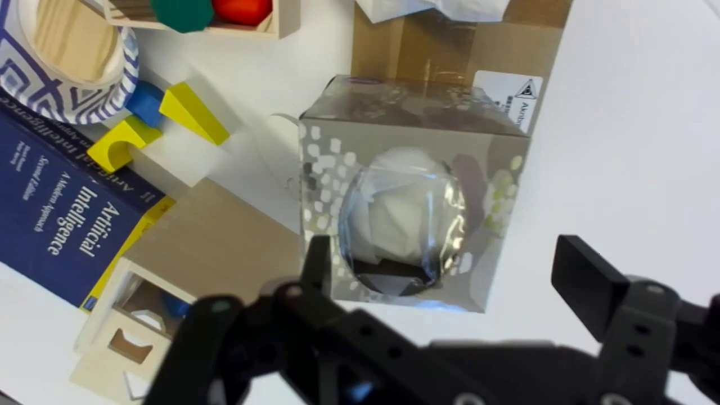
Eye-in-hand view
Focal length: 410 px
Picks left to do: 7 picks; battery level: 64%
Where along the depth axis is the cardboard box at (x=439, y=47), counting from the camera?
That's 29.1 centimetres.
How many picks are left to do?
There are 7 picks left to do.
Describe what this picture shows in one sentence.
A black gripper reaches over a white surface holding a patterned tissue box, a book, wooden blocks, a wooden shape box, a patterned bowl and some cardboard.
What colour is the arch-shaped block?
Bright yellow
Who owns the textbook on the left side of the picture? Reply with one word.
Unknown
